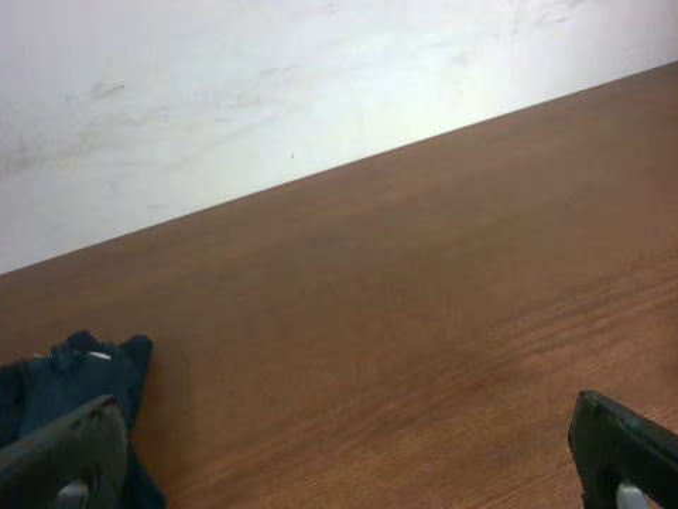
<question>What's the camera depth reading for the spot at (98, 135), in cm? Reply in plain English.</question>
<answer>From the viewpoint of this photo, the spot at (98, 135) is 53.6 cm away.</answer>
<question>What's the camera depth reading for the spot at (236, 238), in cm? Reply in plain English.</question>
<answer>From the viewpoint of this photo, the spot at (236, 238) is 52.9 cm away.</answer>
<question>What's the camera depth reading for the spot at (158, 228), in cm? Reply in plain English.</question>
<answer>From the viewpoint of this photo, the spot at (158, 228) is 59.3 cm away.</answer>
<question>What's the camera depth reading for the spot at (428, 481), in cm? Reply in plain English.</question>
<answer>From the viewpoint of this photo, the spot at (428, 481) is 25.1 cm away.</answer>
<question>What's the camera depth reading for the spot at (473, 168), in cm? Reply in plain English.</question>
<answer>From the viewpoint of this photo, the spot at (473, 168) is 55.7 cm away.</answer>
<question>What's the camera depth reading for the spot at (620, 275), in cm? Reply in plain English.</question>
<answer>From the viewpoint of this photo, the spot at (620, 275) is 35.3 cm away.</answer>
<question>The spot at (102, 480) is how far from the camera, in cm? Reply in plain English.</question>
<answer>The spot at (102, 480) is at a depth of 8.8 cm.</answer>
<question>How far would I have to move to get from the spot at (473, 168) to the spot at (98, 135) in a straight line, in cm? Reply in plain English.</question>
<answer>Taking depth into account, the spot at (473, 168) and the spot at (98, 135) are 44.6 cm apart.</answer>
